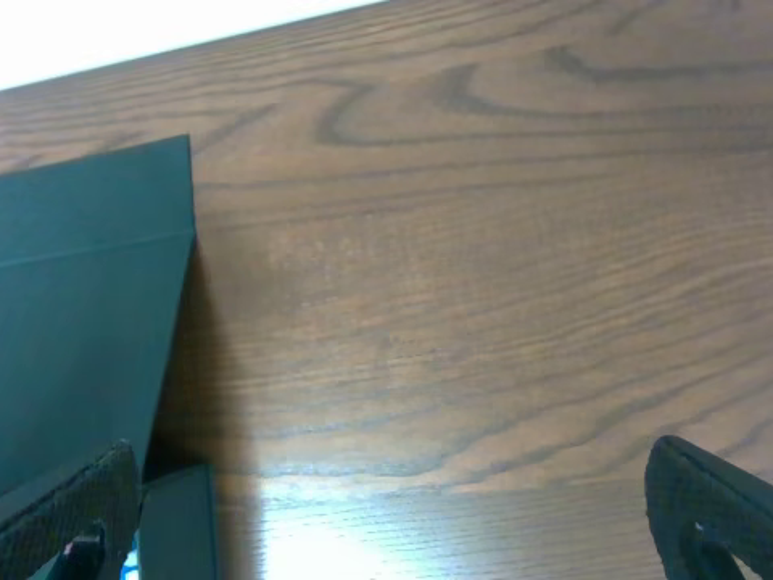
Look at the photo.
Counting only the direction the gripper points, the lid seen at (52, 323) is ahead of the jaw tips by 25.0cm.
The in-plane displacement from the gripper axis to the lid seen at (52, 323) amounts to 23.7cm to the left and 10.4cm down.
